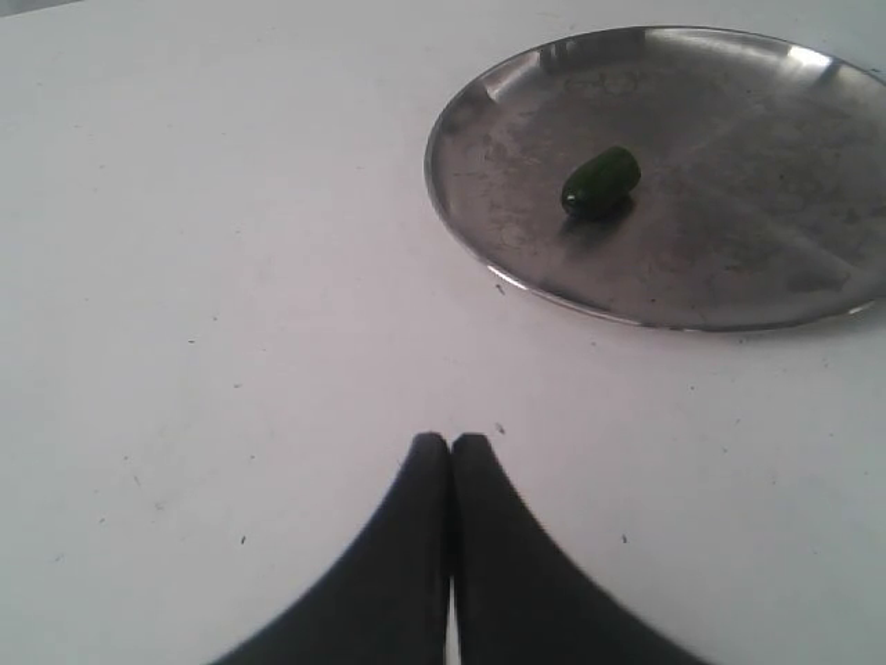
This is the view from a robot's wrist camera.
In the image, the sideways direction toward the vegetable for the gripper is right.
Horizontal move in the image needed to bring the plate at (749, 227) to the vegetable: left.
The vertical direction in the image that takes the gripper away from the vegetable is down.
